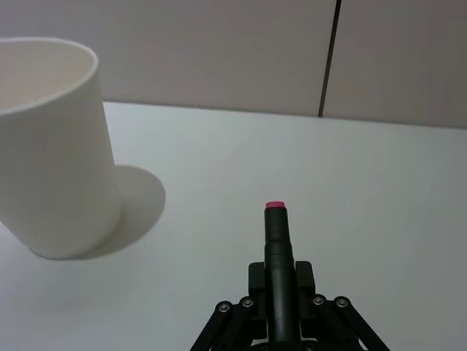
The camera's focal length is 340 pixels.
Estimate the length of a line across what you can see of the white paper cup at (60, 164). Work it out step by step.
Physical span ≈ 13.9 cm
Opposite edges: (60, 39), (60, 257)
Span in the image = 257 − 39 = 218 px
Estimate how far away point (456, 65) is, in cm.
30.3
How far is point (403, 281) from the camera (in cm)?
22.7
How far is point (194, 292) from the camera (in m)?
0.216
